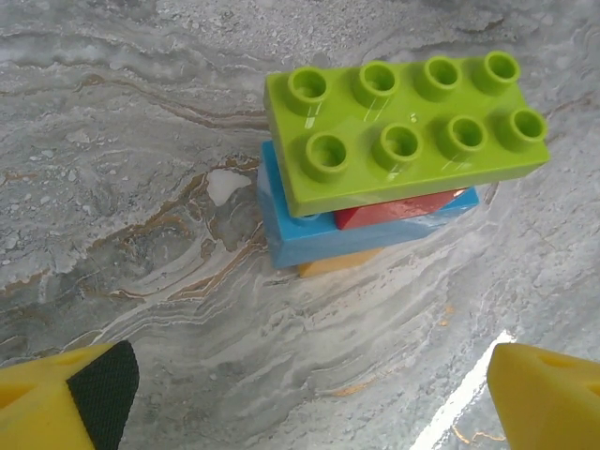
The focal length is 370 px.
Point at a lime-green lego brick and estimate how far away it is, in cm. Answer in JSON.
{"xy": [378, 131], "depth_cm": 8.1}
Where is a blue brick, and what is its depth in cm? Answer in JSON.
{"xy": [298, 239], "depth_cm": 10.2}
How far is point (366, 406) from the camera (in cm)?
16.2
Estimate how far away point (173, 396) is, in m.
0.152
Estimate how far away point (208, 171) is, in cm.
18.6
